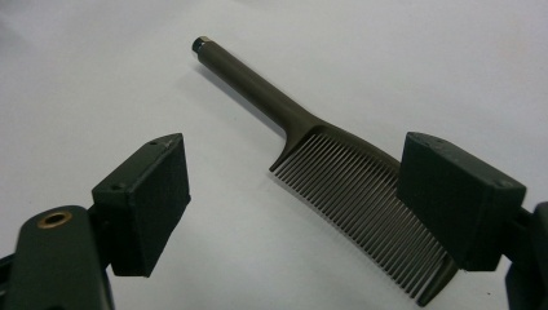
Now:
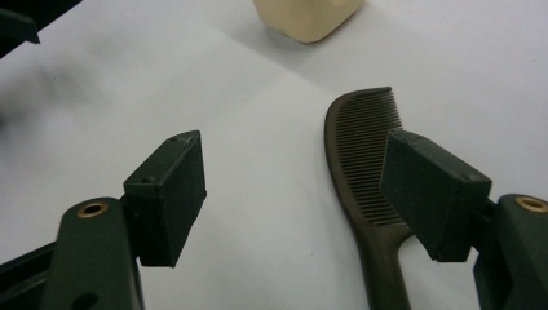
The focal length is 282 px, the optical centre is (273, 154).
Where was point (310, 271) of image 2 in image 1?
[234, 129]
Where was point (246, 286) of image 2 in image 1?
hidden
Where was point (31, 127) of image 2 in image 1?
out of view
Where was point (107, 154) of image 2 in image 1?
[31, 70]
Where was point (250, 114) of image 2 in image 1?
[178, 26]
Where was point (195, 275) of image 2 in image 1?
[134, 149]
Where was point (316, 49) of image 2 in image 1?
out of view
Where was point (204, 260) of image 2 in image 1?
[142, 137]
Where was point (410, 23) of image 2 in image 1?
out of view
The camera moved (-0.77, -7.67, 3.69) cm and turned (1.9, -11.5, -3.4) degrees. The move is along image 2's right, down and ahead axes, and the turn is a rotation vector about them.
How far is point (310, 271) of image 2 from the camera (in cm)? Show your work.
Match in image 1: (234, 129)
Lens distortion: small
Without the rotation = (234, 129) rotated by (-1.9, 11.5, 3.4) degrees = (292, 138)
Parallax in y = 138 - 271 = -133 px
Pixels from centre = 138 - 154 = -16 px
Depth = (focal length * move down - pixels from centre * move ahead) / parallax = (282 * (-7.67) - (-16) * 3.69) / (-133) = (-2162.94 - (-59.04)) / (-133) = -2103.9 / (-133) = 15.8 cm
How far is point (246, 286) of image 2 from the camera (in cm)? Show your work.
Match in image 1: hidden, so can't triangulate
Estimated depth: about 16.2 cm
